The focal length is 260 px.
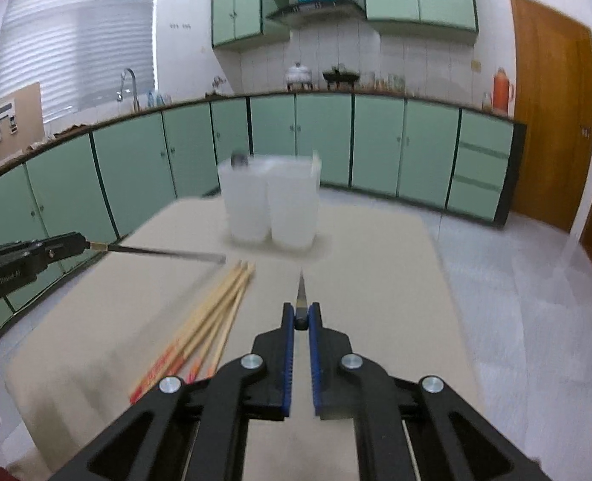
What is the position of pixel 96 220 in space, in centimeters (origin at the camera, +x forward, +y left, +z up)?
(119.0, 115.7, 12.4)

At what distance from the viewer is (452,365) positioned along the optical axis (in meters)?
0.207

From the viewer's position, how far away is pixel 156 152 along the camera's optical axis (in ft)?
4.620

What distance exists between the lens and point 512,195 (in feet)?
4.114

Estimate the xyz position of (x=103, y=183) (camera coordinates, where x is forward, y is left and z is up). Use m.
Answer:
(1.177, 1.098, 0.333)

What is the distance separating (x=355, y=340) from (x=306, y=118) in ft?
6.152

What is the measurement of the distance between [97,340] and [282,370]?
30.3cm

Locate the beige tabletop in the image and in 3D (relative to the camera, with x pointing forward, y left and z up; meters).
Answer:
[363, 267], at (0.356, -0.094, -0.037)

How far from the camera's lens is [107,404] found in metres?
0.170

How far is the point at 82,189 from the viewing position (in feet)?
3.495

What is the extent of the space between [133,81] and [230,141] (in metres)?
0.962

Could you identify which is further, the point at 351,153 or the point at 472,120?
the point at 351,153

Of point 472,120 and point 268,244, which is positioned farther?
point 472,120

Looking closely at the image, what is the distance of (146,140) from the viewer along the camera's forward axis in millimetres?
1327

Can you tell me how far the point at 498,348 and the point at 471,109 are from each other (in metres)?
1.333

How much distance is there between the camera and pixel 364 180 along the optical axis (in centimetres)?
183.0

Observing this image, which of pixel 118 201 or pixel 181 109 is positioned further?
pixel 181 109

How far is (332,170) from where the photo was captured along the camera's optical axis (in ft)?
6.323
